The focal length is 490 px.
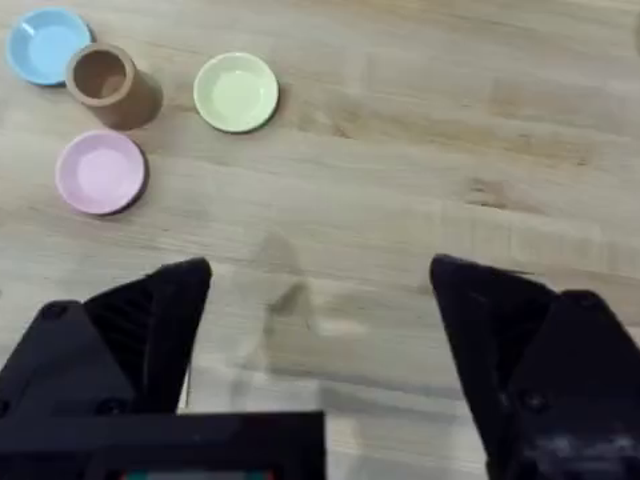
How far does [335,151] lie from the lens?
464 mm

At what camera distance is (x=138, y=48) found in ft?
1.549

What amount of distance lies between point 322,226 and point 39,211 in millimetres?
261

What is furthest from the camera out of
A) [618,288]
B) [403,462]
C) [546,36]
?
[546,36]

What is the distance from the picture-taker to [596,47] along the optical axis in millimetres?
489

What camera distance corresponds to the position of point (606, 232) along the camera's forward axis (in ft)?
1.516

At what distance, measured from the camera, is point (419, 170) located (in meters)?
0.464

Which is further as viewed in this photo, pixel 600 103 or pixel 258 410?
pixel 600 103

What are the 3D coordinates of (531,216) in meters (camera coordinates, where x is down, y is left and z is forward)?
(-0.022, -0.199, 0.462)

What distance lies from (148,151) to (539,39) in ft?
1.314

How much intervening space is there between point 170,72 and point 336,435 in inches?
14.64

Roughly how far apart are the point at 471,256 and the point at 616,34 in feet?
0.912

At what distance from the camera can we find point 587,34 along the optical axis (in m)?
0.491

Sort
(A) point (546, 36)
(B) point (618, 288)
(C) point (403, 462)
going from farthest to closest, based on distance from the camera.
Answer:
(A) point (546, 36) → (B) point (618, 288) → (C) point (403, 462)

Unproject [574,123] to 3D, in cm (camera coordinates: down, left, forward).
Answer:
(-11.4, -24.8, 47.6)

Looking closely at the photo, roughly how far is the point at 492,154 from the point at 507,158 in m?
0.015

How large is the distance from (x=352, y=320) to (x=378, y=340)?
29mm

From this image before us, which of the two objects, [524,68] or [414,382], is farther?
[524,68]

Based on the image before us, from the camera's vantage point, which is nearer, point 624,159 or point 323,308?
point 323,308

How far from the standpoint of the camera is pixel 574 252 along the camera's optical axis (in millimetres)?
458

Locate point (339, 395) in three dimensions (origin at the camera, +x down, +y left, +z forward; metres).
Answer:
(0.137, -0.017, 0.433)

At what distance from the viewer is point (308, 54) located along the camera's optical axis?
0.477 metres

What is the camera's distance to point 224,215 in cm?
45.2
